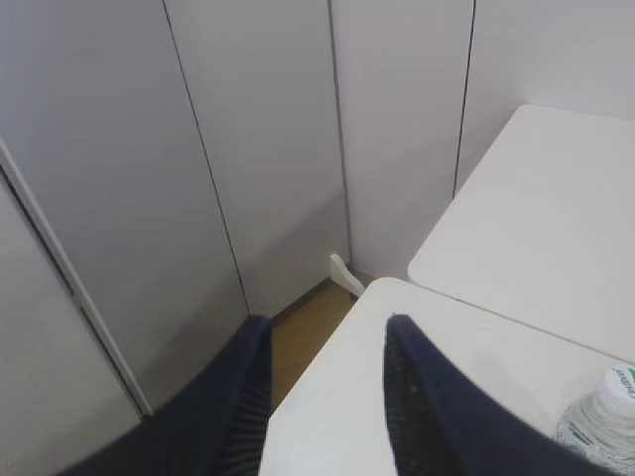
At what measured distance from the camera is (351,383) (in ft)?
1.79

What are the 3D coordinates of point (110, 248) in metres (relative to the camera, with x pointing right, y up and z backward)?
(-0.366, -0.048, -0.866)

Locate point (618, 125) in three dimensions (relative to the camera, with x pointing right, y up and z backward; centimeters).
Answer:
(57.3, 18.3, -94.0)

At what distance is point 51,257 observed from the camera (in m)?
0.77

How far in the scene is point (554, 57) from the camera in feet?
3.15

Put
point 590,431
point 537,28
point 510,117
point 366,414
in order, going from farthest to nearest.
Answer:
point 510,117, point 537,28, point 366,414, point 590,431

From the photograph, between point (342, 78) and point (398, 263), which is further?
point (398, 263)

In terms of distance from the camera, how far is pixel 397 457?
10.5 cm

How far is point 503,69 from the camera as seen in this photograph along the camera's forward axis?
103.1cm

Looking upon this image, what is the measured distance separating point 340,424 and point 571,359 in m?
0.27

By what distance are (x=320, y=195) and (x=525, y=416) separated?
975 mm

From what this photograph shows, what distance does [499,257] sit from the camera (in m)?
0.68

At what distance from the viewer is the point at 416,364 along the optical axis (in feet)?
0.30

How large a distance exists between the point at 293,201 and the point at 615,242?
812 mm

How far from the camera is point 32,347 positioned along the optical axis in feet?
2.50

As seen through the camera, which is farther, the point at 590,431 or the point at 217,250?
the point at 217,250

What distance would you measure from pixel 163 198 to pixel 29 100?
32.4cm

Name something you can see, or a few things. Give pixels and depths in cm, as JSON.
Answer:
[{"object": "bottle", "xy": [600, 421], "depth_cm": 34.1}]
